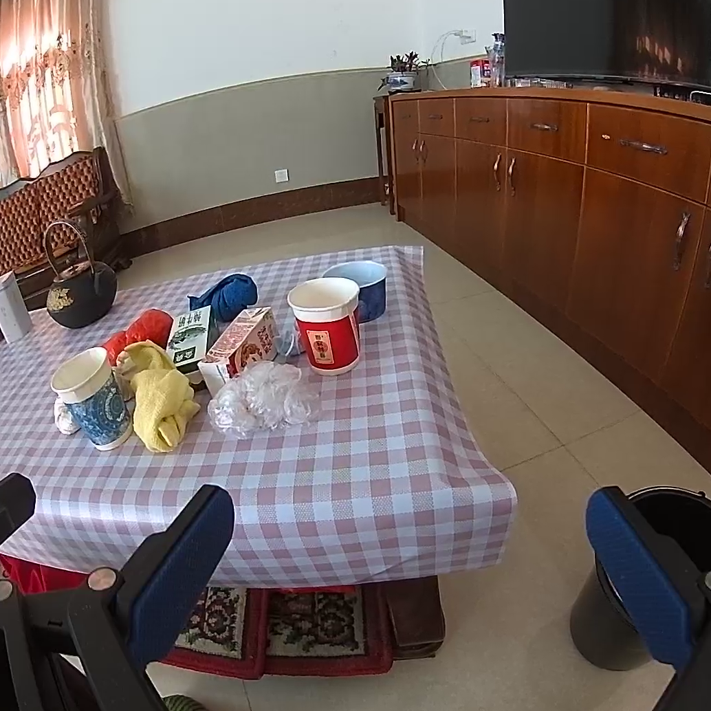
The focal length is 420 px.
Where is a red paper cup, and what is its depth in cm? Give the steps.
Pixel: (322, 304)
Edge pixels: (323, 278), (324, 373)
Size in the image = √((324 - 323)² + (373 - 278)²) = 95 px
Real size ≈ 9.7 cm
Distance = focal length × real size / size in the image = 420 × 9.7 / 95 = 42.9 cm
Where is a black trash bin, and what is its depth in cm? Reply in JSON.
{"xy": [601, 626], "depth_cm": 45.8}
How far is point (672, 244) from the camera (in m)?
0.762
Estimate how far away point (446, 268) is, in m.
1.783
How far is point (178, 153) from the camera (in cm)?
218.9
